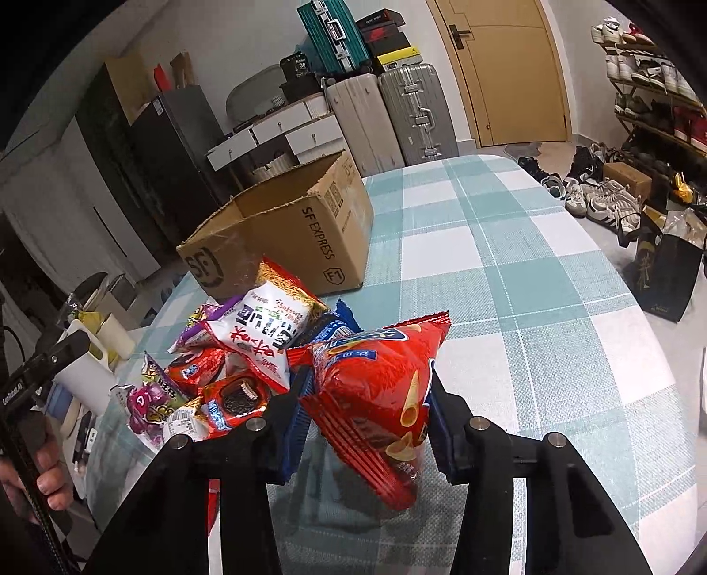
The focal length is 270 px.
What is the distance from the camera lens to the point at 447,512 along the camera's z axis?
10.9 cm

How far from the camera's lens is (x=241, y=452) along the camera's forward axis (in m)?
0.061

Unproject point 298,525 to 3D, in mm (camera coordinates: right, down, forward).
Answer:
(-42, 137, 123)

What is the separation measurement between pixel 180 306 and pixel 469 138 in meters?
2.207

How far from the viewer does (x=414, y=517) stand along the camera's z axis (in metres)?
0.113

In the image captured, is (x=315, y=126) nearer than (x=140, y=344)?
No

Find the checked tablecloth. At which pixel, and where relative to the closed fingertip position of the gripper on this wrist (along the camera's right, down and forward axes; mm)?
(552,309), offset (140, -33, 42)

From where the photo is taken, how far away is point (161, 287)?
196.9cm

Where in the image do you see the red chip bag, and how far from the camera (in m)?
(376, 398), 0.084 m

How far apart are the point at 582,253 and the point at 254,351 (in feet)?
0.973

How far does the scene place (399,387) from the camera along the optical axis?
88 mm

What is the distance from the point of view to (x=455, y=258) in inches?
9.70

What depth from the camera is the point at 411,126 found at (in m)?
1.382

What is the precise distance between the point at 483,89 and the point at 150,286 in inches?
142.11

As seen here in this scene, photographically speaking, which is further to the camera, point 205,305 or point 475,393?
point 205,305

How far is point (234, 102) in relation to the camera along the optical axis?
5.037 ft

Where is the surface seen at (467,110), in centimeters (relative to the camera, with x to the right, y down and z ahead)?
(77.3, -148.7, 157.9)

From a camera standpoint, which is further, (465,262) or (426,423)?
(465,262)

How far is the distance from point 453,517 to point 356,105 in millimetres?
1813
